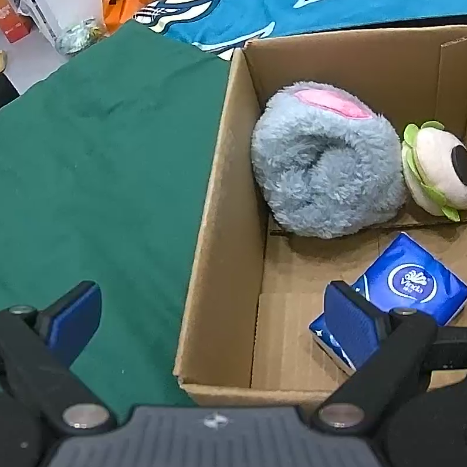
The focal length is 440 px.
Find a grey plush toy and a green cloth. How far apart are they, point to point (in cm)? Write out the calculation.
Grey plush toy: pixel (325, 158), depth ≈ 21.9 cm
Green cloth: pixel (84, 179), depth ≈ 38.6 cm
Offset in the image plane ≈ 17.5 cm
Depth offset = 38.6 − 21.9 = 16.7 cm
Straight-line distance = √(offset in the image plane² + depth offset²) = √(17.5² + 16.7²) = 24.2 cm
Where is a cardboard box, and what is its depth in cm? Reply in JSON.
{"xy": [16, 26], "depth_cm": 176.8}
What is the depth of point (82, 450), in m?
0.050
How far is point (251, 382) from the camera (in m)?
0.215
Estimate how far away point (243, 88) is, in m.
0.245
